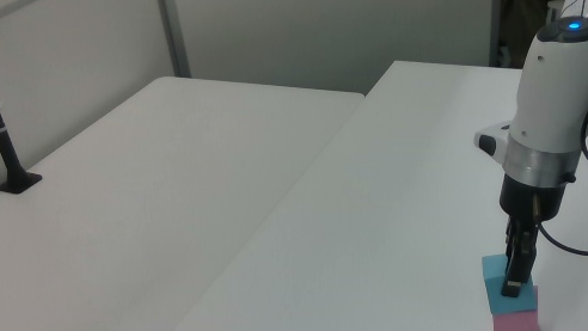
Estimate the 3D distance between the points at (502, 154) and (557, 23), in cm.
16.1
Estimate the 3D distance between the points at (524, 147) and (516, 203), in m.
0.079
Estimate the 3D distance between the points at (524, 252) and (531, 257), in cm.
1.1
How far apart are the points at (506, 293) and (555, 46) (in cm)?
33.5
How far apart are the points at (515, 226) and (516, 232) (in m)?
0.016
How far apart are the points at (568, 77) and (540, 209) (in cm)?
17.3
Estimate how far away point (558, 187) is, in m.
0.879
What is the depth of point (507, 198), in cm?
89.5
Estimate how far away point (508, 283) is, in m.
0.953
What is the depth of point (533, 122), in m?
0.815
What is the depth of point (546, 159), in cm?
82.9
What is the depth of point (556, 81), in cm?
77.4
